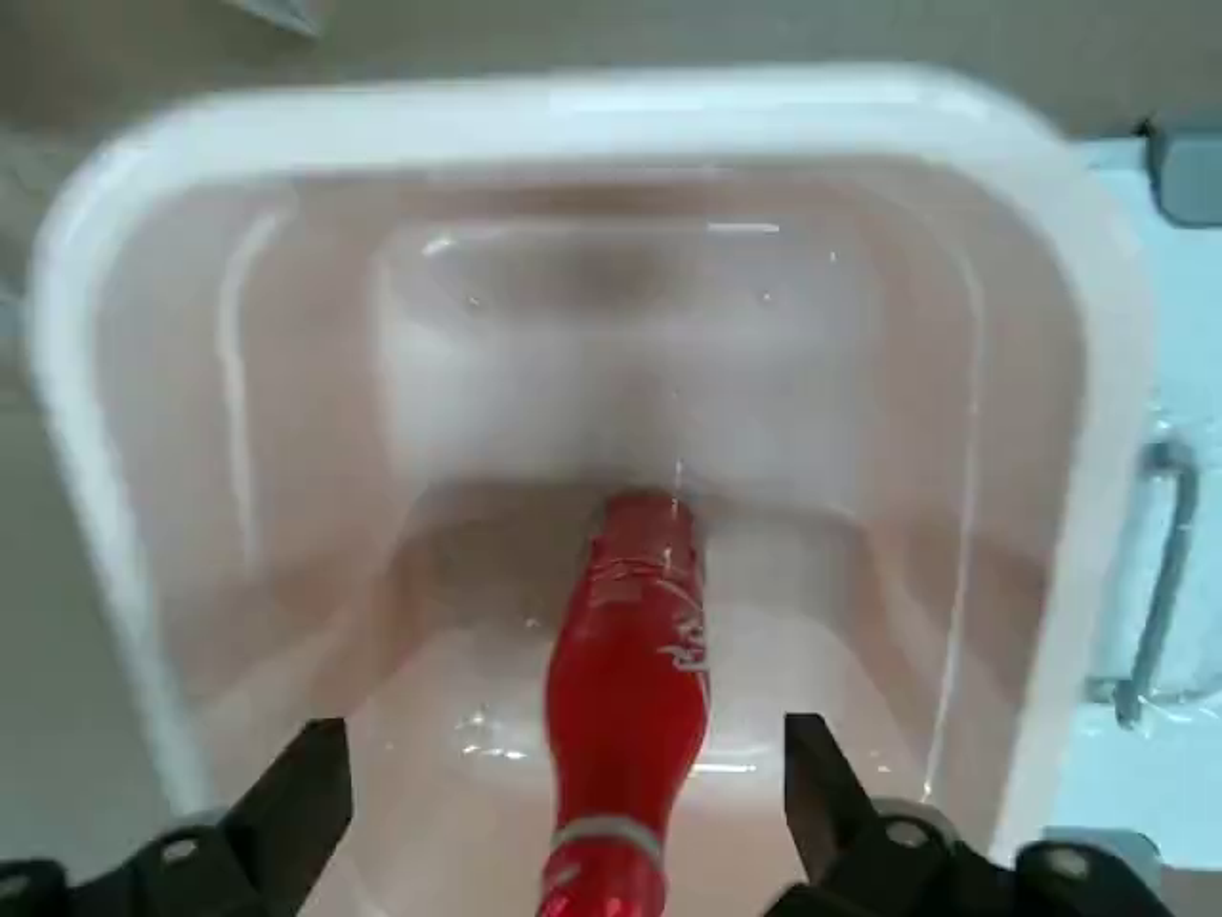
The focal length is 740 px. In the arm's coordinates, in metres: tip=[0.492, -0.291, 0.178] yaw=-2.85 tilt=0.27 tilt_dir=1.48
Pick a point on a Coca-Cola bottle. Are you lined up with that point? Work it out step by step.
Coca-Cola bottle: pixel (627, 660)
Going straight down, the gripper lands at: (633, 455)
Offset right in the picture ≈ 0.007 m
Offset up in the picture ≈ -0.025 m
Picture right, in the arm's axes = (cos(yaw), sin(yaw)) = (cos(-2.85), sin(-2.85)) = (-0.958, -0.287)
Picture up, in the arm's axes = (-sin(yaw), cos(yaw)) = (0.287, -0.958)
Move = offset right × picture right + offset up × picture up = 0.007 × (-0.958, -0.287) + (-0.025) × (0.287, -0.958) = (-0.014, 0.022) m
Target = tip + move = (0.492, -0.291) + (-0.014, 0.022) = (0.478, -0.269) m
Length of the move = √((-0.014)² + 0.022²) = 0.026 m
Lined up (within 0.02 m)? 0.026 ≥ 0.02, so no
